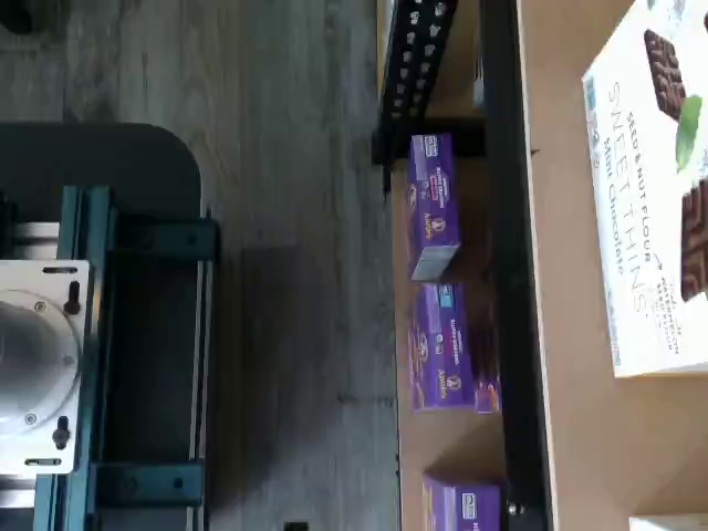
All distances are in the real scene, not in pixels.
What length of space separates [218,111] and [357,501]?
64.2 cm

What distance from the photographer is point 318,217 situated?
1.045 metres

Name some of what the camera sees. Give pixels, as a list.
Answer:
- black beam (508, 267)
- brown-square box (653, 188)

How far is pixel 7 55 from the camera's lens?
108.9 centimetres

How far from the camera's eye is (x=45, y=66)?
1.087 metres

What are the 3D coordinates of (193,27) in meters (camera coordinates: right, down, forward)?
(-0.280, -0.412, 1.105)

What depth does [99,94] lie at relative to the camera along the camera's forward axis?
108.1 cm

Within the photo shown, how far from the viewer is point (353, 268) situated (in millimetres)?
1031

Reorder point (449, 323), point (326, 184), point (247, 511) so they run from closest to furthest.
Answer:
point (449, 323), point (247, 511), point (326, 184)

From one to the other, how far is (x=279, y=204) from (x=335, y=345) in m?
0.240

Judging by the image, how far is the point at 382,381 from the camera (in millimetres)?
997

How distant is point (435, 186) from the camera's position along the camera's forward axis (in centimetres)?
76.1

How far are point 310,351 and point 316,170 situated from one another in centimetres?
28.6

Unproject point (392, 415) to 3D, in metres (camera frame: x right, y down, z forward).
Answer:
(0.043, 0.204, 0.986)

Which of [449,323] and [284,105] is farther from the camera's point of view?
[284,105]

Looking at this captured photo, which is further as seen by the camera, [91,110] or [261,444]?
[91,110]

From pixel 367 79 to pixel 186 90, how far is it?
294mm

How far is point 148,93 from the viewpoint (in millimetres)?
1082
